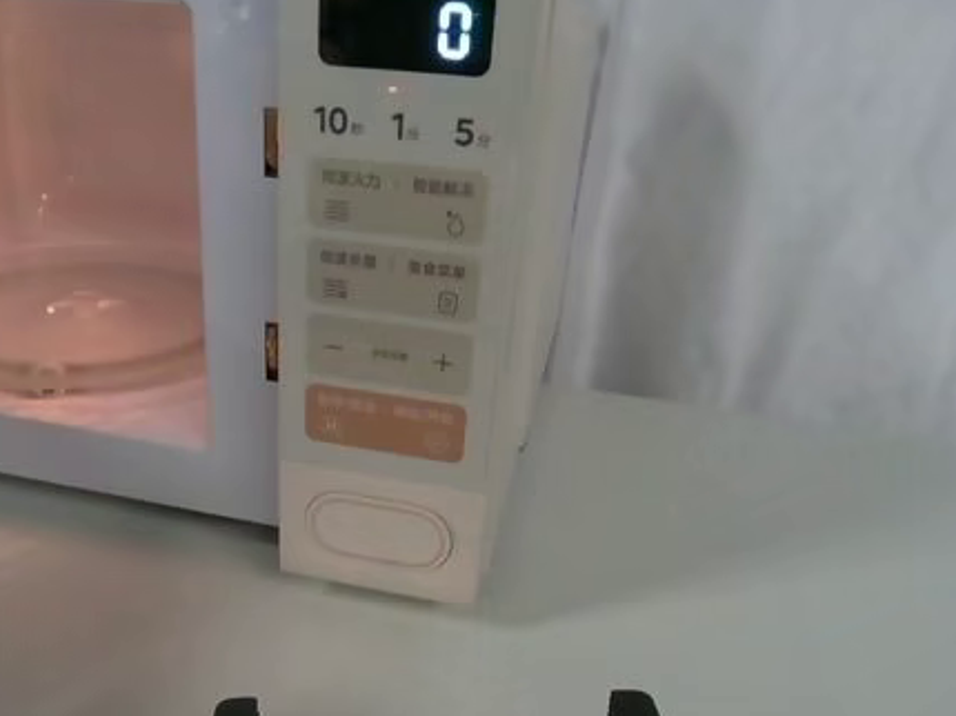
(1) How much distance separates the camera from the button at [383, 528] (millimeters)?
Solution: Around 334 millimeters
